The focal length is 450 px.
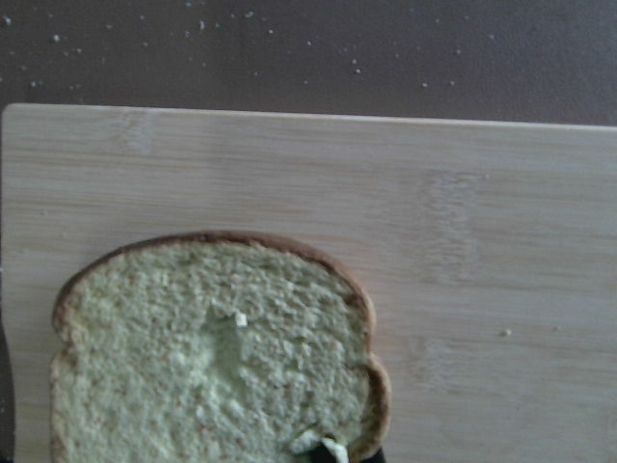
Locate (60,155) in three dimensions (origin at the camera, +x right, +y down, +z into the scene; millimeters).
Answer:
(-88, -26, 158)

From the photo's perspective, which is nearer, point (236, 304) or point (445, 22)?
point (236, 304)

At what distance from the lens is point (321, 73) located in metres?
0.167

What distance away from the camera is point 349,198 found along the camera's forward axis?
15.2cm

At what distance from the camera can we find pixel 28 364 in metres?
0.164

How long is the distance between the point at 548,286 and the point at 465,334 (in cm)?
3.2

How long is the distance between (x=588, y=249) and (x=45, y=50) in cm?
21.4

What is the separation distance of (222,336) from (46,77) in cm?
12.7

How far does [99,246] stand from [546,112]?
0.550 feet

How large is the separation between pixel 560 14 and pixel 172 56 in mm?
143

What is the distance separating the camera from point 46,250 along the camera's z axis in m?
0.161

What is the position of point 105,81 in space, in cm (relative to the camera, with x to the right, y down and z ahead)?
(-8.0, -5.8, 17.5)

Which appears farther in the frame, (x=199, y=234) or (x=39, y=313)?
(x=39, y=313)

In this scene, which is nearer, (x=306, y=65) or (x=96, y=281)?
(x=96, y=281)

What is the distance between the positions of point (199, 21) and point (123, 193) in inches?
2.81

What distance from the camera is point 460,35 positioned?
0.530ft

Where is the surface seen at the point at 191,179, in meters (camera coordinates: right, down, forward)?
(-0.041, -0.017, 0.155)

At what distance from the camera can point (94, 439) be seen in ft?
0.477

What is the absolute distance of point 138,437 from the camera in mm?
143

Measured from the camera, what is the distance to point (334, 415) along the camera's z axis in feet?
0.454

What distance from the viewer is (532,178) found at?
147mm
